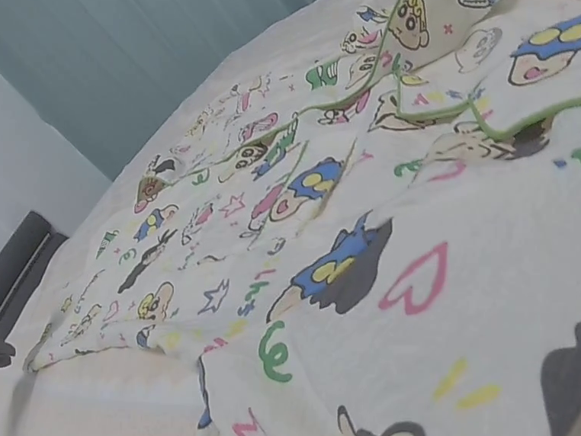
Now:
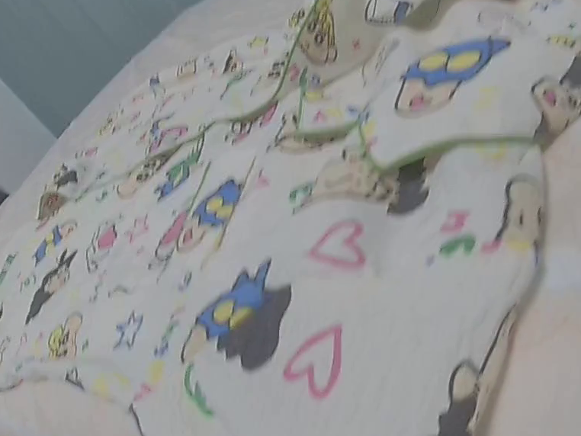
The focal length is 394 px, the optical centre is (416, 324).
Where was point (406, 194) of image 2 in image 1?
moved
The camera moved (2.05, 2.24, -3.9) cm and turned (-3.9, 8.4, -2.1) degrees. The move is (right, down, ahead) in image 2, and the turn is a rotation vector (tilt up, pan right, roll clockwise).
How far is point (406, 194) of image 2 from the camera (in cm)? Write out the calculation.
Match in image 1: it moved, so can't triangulate
Estimated depth: about 15.4 cm
